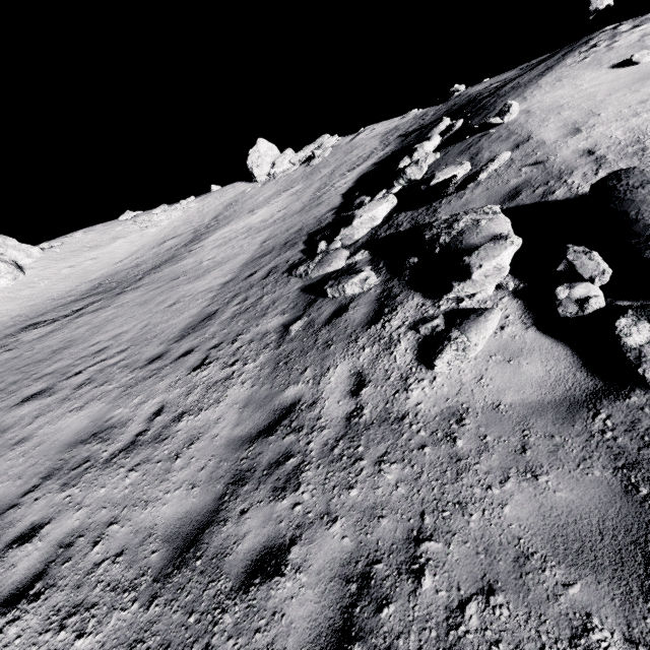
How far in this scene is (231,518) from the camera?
12.6 feet

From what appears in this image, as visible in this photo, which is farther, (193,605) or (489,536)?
(193,605)

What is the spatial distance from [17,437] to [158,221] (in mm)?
28068

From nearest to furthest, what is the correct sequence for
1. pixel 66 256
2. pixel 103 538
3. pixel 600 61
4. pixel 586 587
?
pixel 586 587, pixel 103 538, pixel 600 61, pixel 66 256

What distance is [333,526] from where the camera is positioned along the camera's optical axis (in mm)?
3250

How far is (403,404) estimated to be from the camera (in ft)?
13.6

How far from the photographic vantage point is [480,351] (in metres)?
4.15

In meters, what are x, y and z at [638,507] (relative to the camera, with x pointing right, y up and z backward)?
(2.34, -1.36, -2.42)

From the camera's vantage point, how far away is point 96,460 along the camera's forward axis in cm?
572

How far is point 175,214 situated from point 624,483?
35058mm

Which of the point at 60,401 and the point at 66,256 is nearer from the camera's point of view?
the point at 60,401

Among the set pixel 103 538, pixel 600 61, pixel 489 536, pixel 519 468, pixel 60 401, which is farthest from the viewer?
pixel 600 61

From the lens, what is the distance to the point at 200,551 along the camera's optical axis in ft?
11.9

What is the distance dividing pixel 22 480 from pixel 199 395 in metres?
3.42

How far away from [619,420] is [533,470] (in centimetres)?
93

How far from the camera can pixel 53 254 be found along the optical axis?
90.7ft

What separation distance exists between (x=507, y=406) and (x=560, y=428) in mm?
514

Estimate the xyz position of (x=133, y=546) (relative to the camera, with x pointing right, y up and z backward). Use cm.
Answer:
(-236, -274, -401)

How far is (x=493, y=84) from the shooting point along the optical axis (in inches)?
589

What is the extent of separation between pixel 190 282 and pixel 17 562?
10.5 meters

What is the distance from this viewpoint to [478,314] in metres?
4.31

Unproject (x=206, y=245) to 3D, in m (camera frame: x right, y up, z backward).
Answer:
(-6.92, 4.66, -19.02)

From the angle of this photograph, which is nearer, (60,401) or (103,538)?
(103,538)
